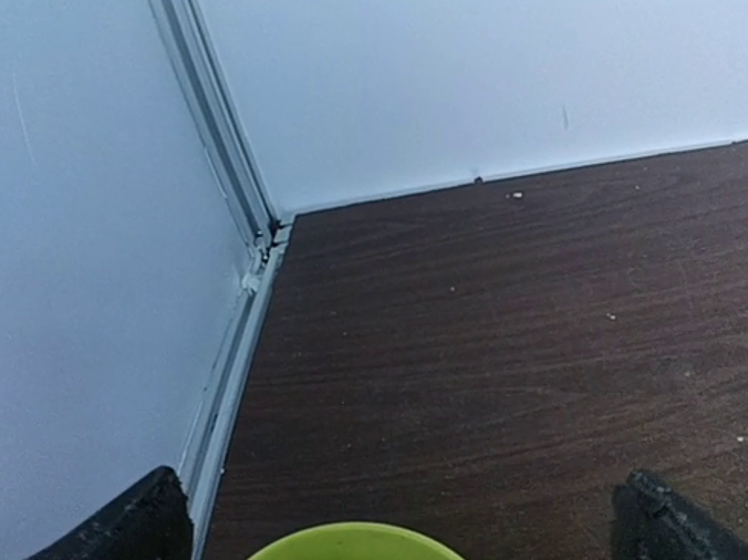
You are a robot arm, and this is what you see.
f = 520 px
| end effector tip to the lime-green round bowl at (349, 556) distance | 104 mm. |
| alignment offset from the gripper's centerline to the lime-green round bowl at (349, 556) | Left: 19 mm, then down: 93 mm. |
